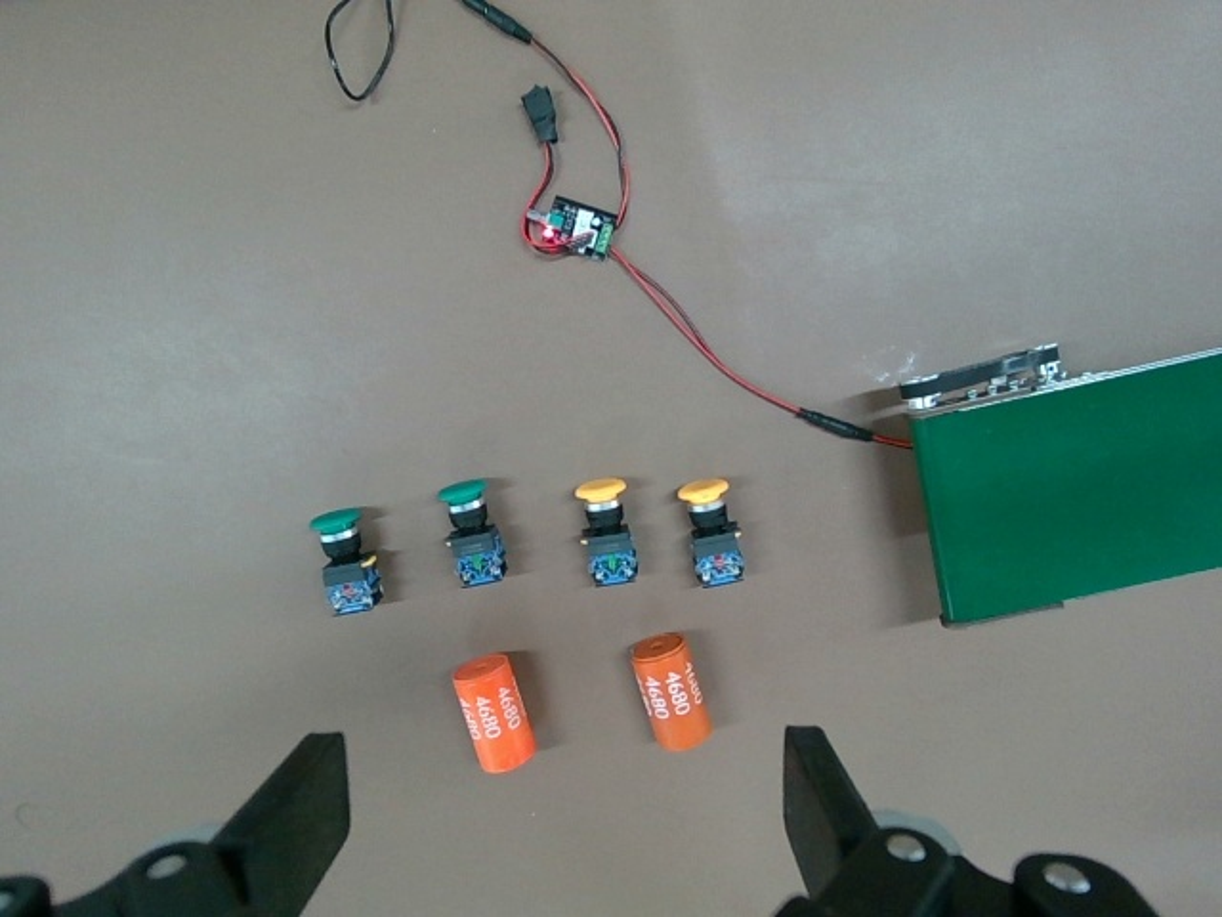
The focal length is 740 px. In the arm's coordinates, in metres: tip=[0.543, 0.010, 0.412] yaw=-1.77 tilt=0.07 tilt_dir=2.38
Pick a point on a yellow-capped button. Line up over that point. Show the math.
Yellow-capped button: pixel (596, 491)
Going straight down, the gripper lands at: (625, 464)
Gap right in the image ≈ -0.021 m
Gap up in the image ≈ -0.016 m
Image right, in the arm's axes = (cos(yaw), sin(yaw)) = (cos(-1.77), sin(-1.77)) = (-0.198, -0.980)
Image up, in the arm's axes = (-sin(yaw), cos(yaw)) = (0.980, -0.198)
Move = gap right * image right + gap up * image up = -0.021 * (-0.198, -0.980) + (-0.016) * (0.980, -0.198) = (-0.012, 0.024) m
Target = tip + move = (0.543, 0.010) + (-0.012, 0.024) = (0.531, 0.034) m
Distance to move = sqrt((-0.012)^2 + 0.024^2) = 0.027 m
Lined up already (within 0.02 m)? 0.027 >= 0.02, so no
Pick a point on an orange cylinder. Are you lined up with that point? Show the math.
Orange cylinder: pixel (485, 686)
Going straight down, the gripper lands at: (625, 464)
Gap right in the image ≈ -0.110 m
Gap up in the image ≈ -0.164 m
Image right, in the arm's axes = (cos(yaw), sin(yaw)) = (cos(-1.77), sin(-1.77)) = (-0.198, -0.980)
Image up, in the arm's axes = (-sin(yaw), cos(yaw)) = (0.980, -0.198)
Move = gap right * image right + gap up * image up = -0.110 * (-0.198, -0.980) + (-0.164) * (0.980, -0.198) = (-0.139, 0.140) m
Target = tip + move = (0.543, 0.010) + (-0.139, 0.140) = (0.404, 0.150) m
Distance to move = sqrt((-0.139)^2 + 0.140^2) = 0.197 m
Lined up (within 0.02 m)? 0.197 >= 0.02, so no
